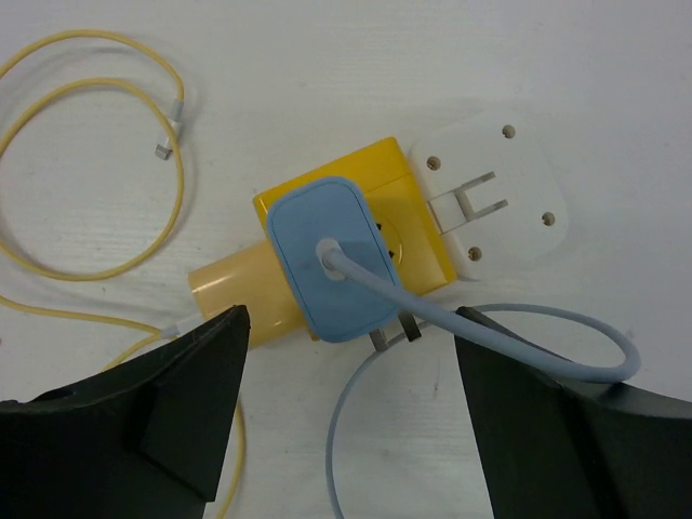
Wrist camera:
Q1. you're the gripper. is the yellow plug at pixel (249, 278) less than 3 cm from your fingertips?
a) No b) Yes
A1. a) No

